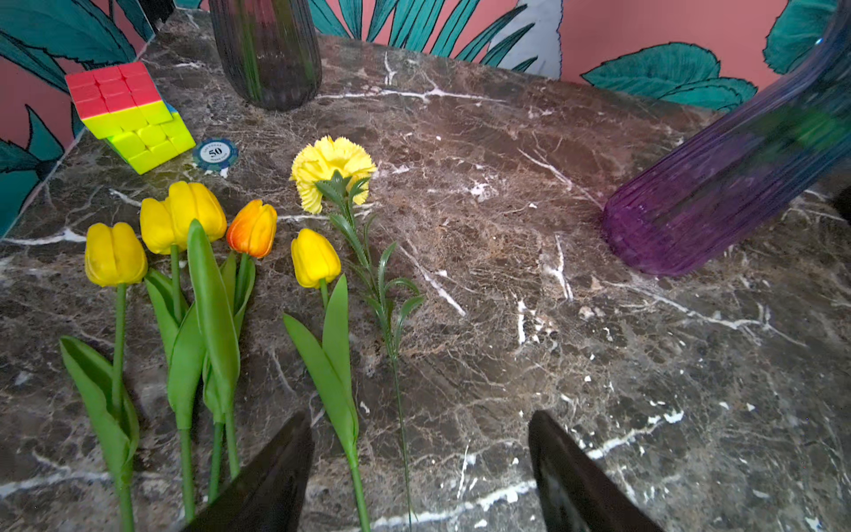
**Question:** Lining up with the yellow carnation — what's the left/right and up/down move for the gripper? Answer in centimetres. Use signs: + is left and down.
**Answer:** 7.9, -4.5

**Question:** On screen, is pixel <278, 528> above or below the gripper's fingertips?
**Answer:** below

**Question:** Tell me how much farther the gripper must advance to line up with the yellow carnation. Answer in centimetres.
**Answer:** 19.7

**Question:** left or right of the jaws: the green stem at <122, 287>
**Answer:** left

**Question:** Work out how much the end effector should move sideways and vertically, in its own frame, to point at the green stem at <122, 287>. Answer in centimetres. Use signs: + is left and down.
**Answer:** 21.1, 2.6

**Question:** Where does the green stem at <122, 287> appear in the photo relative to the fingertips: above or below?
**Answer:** above

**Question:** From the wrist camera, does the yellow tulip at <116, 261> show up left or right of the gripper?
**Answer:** left

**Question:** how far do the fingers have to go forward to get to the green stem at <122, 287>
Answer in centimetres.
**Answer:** 11.9

